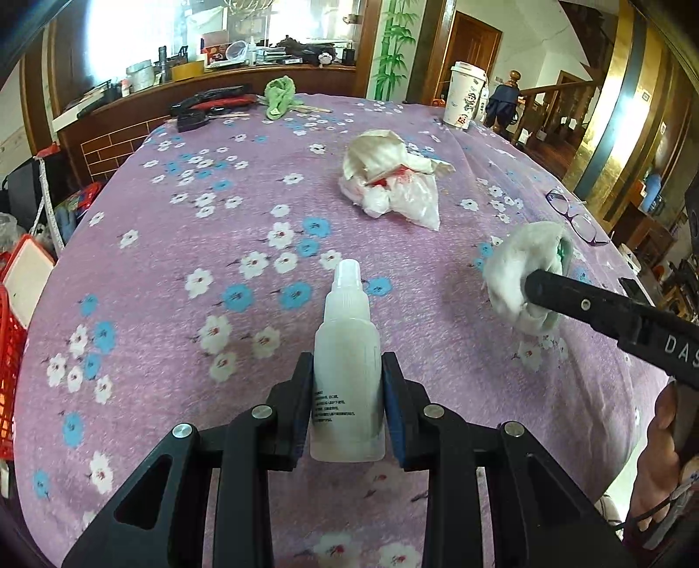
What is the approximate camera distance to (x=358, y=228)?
0.234m

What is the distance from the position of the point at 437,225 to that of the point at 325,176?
0.138 metres

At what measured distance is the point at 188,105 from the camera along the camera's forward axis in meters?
0.401

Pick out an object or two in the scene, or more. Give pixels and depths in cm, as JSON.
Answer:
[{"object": "table", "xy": [174, 245], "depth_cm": 19.7}, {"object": "white plastic bottle", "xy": [346, 372], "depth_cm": 9.9}, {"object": "tall paper cup", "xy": [465, 101], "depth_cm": 48.3}, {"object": "balled-up white cloth", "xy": [522, 273], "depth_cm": 12.3}, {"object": "green rag", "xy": [279, 96], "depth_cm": 42.9}]

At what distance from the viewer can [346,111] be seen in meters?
0.507

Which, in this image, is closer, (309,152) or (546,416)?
(546,416)

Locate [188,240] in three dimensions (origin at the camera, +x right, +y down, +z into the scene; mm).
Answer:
(-139, -44, 202)

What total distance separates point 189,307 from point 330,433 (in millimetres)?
133

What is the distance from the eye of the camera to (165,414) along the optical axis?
117 millimetres

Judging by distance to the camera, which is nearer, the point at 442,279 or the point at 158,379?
the point at 158,379

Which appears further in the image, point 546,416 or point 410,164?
point 410,164

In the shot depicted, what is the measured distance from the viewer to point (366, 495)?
4.27 inches

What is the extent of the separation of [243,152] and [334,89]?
0.598 metres

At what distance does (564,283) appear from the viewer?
102mm

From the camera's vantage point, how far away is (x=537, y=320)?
4.73 inches

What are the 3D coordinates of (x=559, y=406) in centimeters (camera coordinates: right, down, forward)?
(16.0, 8.8, 14.2)

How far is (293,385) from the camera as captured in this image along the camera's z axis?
0.305 feet

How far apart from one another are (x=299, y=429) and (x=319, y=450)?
0.073 feet
